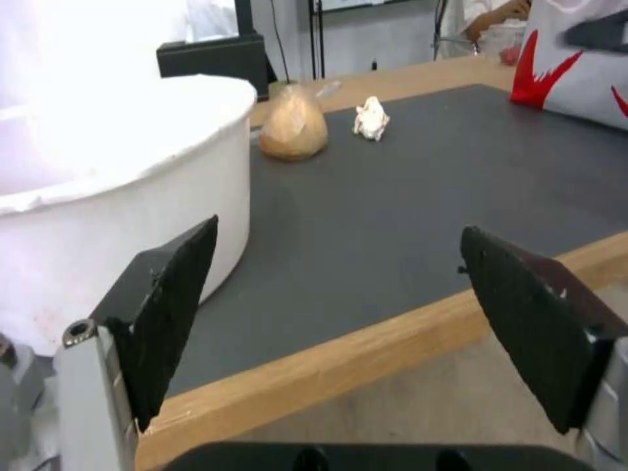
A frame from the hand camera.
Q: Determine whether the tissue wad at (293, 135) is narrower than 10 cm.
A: yes
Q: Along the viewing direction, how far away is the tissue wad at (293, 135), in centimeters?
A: 37.7 cm
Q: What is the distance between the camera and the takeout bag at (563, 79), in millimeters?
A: 420 mm
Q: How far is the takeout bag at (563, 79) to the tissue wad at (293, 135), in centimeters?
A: 36.8 cm
